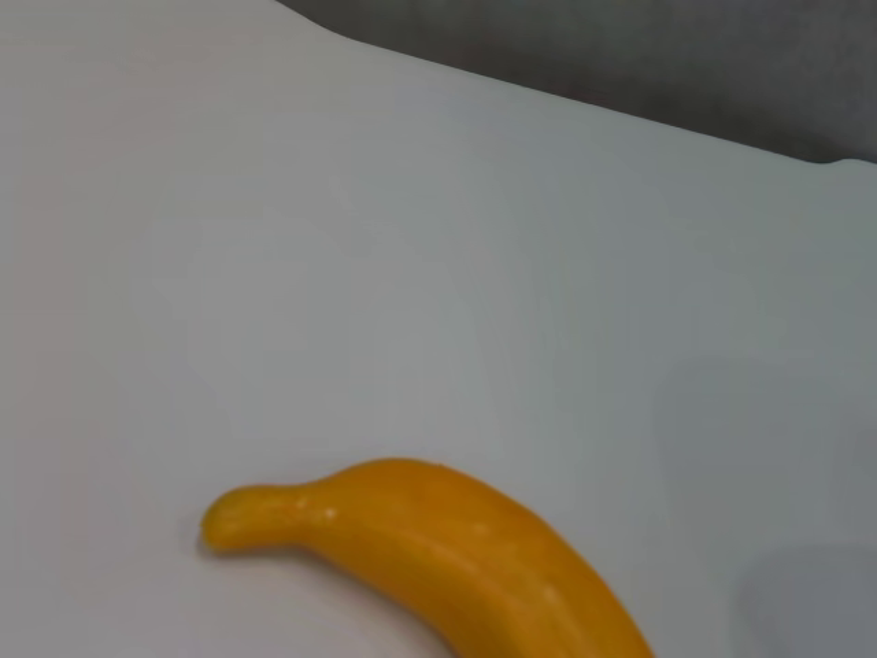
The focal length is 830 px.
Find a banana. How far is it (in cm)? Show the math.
Location: (452, 554)
Edges: (416, 613), (474, 478)
Size in pixels = √((474 − 416)² + (613 − 478)²) = 147 px
Physical size ≈ 3.9 cm
Distance from the camera = focal length × physical size / size in pixels = 830 × 3.9 / 147 = 22.0 cm
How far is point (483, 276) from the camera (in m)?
0.347
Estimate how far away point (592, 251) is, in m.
0.386
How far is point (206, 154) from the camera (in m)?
0.343
